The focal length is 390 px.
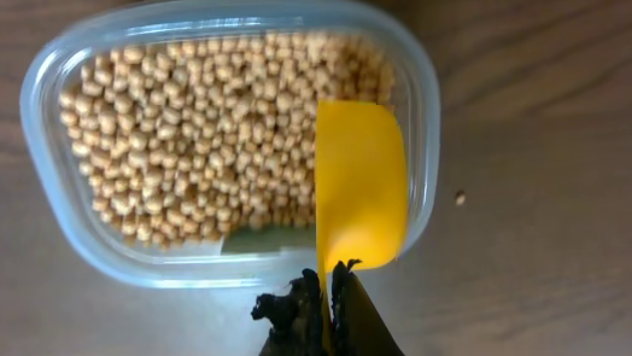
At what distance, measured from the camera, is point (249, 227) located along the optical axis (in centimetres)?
19.3

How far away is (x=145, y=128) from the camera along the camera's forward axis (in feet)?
0.531

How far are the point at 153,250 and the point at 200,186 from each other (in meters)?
0.038

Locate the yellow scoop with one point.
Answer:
(361, 186)

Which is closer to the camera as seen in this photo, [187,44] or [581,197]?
[187,44]

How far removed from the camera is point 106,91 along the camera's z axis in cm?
15.3

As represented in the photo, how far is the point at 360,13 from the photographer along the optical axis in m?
0.136

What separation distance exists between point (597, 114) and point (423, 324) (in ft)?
0.597

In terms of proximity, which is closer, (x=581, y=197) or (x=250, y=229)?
(x=250, y=229)

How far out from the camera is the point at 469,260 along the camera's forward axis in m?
0.270

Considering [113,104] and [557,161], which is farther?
[557,161]

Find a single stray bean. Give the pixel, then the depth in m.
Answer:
[460,198], 0.249 m

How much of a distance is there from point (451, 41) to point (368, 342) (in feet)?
0.609

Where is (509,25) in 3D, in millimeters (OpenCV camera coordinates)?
(103, -81, 204)

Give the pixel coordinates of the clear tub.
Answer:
[66,228]

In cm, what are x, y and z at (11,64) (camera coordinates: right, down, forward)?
(-16.4, -6.1, 20.6)

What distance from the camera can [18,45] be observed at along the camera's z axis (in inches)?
7.96

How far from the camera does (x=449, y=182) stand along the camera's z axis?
0.244m

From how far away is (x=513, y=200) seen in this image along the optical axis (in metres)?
0.251

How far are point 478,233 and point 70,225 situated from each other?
0.233 metres
